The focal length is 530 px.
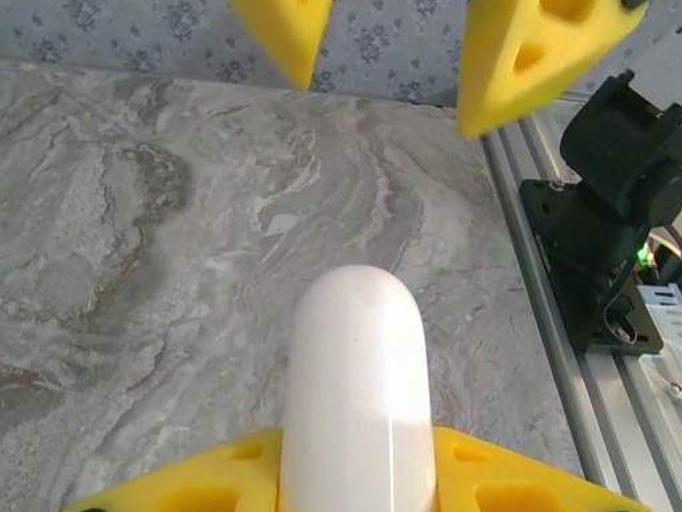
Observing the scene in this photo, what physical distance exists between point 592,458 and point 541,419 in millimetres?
37

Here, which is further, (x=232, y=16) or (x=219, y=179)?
(x=232, y=16)

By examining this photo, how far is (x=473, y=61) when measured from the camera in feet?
0.39

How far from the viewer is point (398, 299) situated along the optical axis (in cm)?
8.2

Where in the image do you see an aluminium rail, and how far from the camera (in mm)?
(584, 382), 368 mm

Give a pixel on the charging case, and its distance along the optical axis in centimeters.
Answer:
(356, 395), 6.9 centimeters

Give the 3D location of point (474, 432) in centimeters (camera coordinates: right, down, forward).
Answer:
(8.5, 11.2, 33.1)

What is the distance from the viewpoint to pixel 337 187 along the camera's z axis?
490 millimetres

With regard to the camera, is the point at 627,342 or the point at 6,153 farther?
the point at 6,153

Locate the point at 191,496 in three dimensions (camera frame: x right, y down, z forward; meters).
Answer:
(-0.019, 0.031, 0.067)

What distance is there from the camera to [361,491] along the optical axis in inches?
2.41

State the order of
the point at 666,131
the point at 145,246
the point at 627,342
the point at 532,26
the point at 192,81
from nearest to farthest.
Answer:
the point at 532,26
the point at 666,131
the point at 627,342
the point at 145,246
the point at 192,81

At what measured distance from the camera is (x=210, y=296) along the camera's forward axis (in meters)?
0.38

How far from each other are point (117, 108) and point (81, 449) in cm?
36.7

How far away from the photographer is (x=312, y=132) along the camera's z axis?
1.806 feet

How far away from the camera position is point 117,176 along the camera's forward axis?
46.8 centimetres

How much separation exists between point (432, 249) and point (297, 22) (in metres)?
0.36

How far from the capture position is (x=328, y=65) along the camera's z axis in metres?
0.67

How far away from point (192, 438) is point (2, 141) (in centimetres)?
35.4
